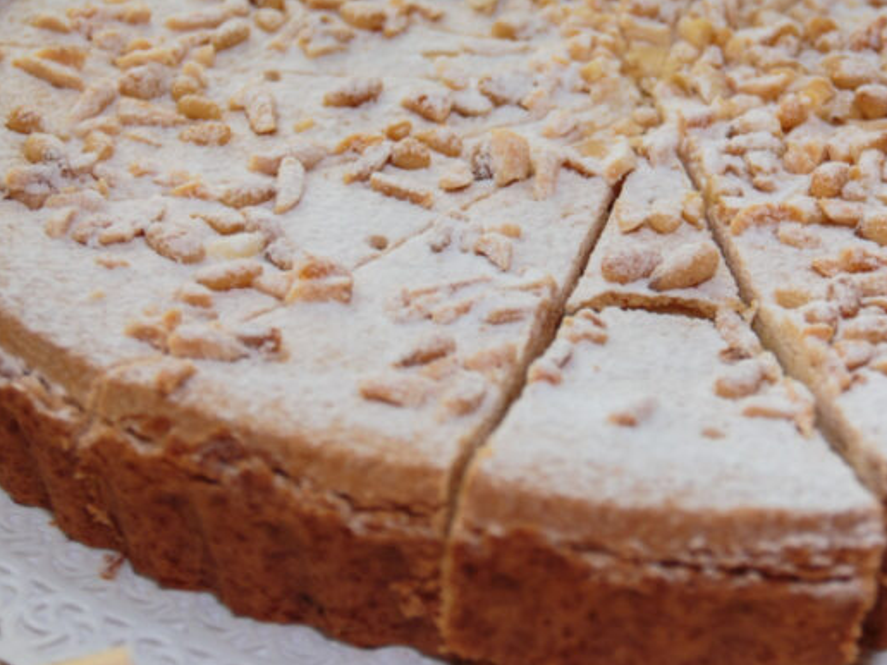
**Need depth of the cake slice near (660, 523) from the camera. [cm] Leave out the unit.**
41.7

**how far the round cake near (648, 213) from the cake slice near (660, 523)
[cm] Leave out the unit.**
8.4

